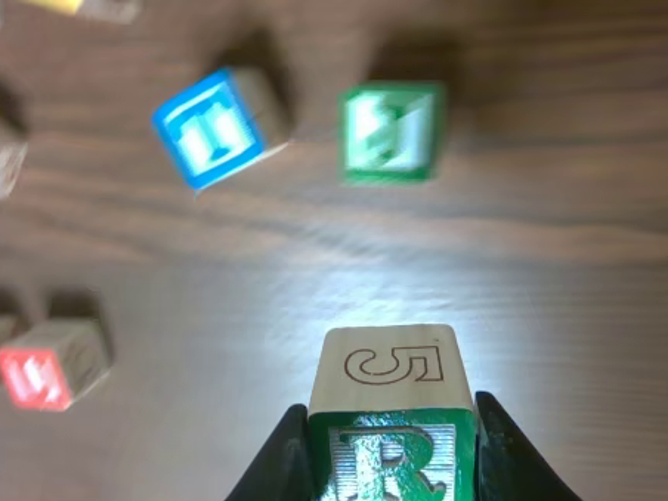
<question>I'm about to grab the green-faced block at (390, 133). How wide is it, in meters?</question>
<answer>~0.033 m</answer>
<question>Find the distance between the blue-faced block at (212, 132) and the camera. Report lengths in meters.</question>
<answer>~0.162 m</answer>
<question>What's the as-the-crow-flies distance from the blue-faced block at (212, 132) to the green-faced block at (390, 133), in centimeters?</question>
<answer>~6.1 cm</answer>
